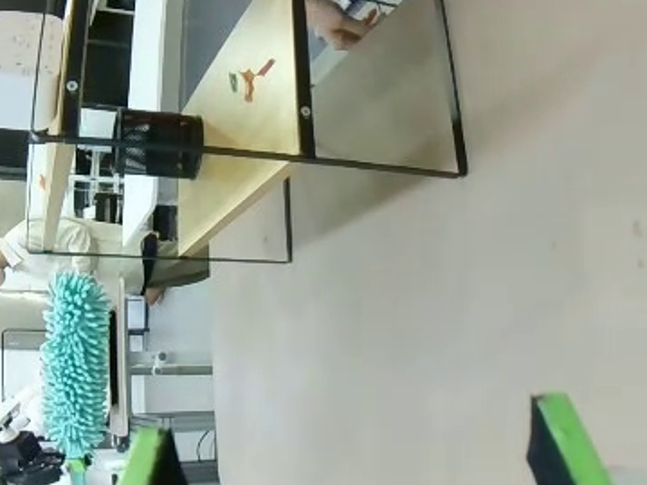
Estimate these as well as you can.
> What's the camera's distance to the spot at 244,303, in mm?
1092 millimeters
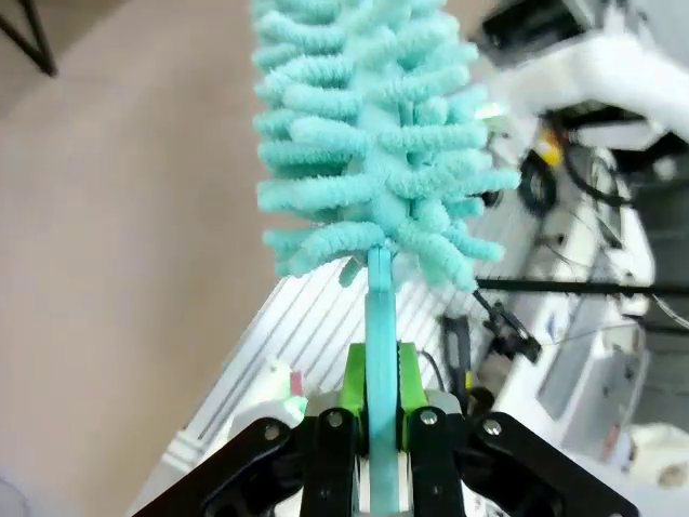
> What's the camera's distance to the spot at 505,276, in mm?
855 millimeters
